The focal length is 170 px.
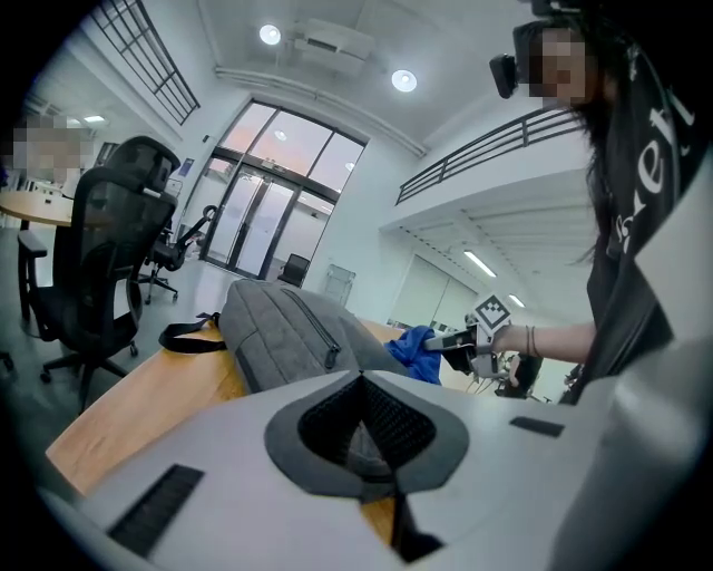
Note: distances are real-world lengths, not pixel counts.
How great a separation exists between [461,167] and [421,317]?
12.843ft

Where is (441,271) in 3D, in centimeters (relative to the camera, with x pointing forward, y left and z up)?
(469.2, -247.7, 44.7)

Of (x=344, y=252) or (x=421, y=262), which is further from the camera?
(x=421, y=262)

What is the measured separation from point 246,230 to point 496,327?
4.526 metres

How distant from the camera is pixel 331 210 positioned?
3.821 meters

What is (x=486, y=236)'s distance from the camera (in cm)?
260.2

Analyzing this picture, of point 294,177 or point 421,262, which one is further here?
point 421,262

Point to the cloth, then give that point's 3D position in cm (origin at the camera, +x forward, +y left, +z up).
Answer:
(414, 346), at (34.8, -12.4, -13.1)

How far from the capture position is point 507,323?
25.2 centimetres

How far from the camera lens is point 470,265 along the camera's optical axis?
4.210 metres

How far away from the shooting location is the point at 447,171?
2375 mm

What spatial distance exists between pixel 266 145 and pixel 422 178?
3818 millimetres

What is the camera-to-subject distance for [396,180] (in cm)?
379.5

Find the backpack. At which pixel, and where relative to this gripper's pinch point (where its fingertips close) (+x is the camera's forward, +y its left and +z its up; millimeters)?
(284,335), offset (94, 104, -10)

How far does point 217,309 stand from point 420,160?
5.378 meters

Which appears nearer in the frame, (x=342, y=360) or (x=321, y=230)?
(x=342, y=360)

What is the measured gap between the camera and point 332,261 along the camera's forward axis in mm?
3794

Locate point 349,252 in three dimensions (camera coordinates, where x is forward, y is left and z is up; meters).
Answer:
(3.853, 0.209, 0.790)

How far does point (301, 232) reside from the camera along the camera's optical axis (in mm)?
3794
